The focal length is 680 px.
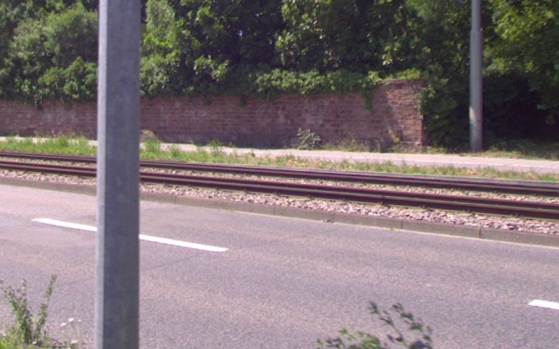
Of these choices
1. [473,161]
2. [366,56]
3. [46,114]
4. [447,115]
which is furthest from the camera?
[46,114]

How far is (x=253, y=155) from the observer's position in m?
24.2

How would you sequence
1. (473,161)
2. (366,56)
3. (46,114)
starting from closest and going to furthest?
(473,161), (366,56), (46,114)

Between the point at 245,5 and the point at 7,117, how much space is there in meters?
15.3

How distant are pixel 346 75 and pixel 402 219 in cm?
1393

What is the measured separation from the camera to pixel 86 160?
23.2 meters

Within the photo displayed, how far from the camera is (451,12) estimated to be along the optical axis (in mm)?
32458

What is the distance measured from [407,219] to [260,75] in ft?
53.0

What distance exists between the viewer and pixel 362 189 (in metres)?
14.6

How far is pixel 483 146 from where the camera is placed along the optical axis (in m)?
22.6

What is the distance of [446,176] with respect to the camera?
16.9 metres

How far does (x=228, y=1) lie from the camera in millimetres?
26122

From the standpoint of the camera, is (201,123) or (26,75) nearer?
(201,123)

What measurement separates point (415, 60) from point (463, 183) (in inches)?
405

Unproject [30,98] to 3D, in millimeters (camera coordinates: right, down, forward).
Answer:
(-12761, -3743, 33324)

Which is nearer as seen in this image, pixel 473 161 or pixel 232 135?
pixel 473 161

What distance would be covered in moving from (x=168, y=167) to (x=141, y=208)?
29.3ft

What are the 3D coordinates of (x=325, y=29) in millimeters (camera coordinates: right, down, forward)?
(1561, -4904, 23806)

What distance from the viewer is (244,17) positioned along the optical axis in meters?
25.7

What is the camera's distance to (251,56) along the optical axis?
84.2 ft

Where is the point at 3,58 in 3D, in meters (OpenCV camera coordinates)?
(-14.82, -5.98, 34.36)

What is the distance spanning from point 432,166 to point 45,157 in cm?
1360
